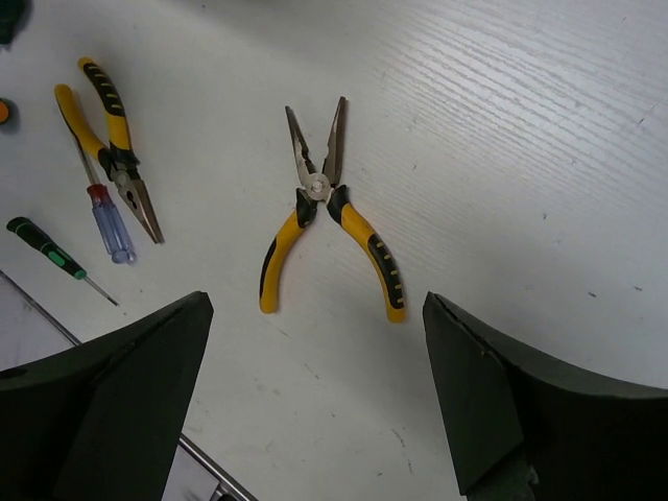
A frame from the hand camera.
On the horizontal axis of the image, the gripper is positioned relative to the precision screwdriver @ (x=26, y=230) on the right.
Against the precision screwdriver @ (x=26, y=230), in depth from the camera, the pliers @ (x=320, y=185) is closer.
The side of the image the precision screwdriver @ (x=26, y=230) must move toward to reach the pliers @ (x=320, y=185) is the right.
